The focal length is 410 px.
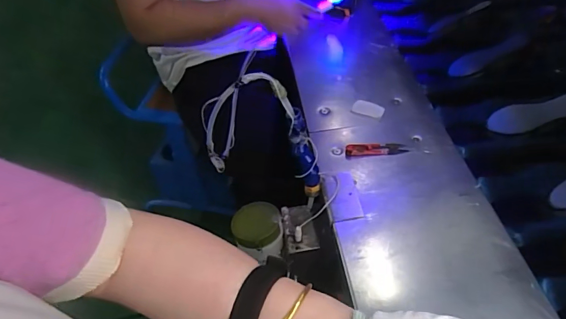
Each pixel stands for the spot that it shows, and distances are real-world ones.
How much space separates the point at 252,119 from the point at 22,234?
2.144ft

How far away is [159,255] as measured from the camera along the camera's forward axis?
321 millimetres

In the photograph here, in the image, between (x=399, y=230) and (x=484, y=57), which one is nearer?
(x=399, y=230)

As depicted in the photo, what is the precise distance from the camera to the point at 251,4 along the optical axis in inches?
32.27

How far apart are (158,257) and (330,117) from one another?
17.59 inches

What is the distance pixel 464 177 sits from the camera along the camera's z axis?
58.8 centimetres

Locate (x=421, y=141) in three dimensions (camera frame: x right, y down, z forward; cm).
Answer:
(22.9, -3.0, 65.0)

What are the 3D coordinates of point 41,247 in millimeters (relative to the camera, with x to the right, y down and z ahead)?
(-144, 53, 270)

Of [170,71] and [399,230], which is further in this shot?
[170,71]

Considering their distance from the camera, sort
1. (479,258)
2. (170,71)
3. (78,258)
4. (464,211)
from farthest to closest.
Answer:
(170,71), (464,211), (479,258), (78,258)

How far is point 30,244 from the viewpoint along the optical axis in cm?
26.4

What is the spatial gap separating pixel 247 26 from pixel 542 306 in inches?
27.63

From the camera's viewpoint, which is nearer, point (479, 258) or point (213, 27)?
point (479, 258)

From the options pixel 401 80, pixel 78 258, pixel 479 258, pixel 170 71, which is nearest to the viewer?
pixel 78 258

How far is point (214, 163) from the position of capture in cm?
62.4

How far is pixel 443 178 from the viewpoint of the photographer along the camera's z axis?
1.943 feet

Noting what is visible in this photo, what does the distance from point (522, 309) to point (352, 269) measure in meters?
0.207

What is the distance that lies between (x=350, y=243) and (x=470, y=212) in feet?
0.586

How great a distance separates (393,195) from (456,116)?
28.5cm

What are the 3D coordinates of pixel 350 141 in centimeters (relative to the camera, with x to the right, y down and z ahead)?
(11.4, -3.0, 66.6)

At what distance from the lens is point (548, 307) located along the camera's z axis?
45.6cm

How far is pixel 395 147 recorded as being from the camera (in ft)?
2.109

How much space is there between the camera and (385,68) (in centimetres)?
80.4
